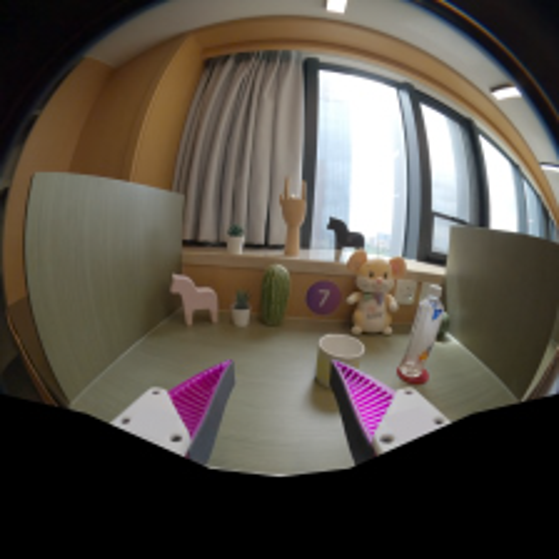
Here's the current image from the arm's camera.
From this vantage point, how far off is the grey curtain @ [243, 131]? 87.3 cm.
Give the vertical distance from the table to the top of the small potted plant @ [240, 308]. 9.6 cm.
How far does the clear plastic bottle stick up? 19.6 cm.
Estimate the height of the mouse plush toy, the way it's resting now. 22.4 cm.
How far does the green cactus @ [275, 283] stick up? 17.3 cm.
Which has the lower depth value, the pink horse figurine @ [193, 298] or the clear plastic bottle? The clear plastic bottle.
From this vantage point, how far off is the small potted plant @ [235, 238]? 70.2 cm.
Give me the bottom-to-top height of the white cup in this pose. 8.7 cm.
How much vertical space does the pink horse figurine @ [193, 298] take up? 14.7 cm.
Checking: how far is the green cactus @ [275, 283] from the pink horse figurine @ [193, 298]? 24.9 cm.
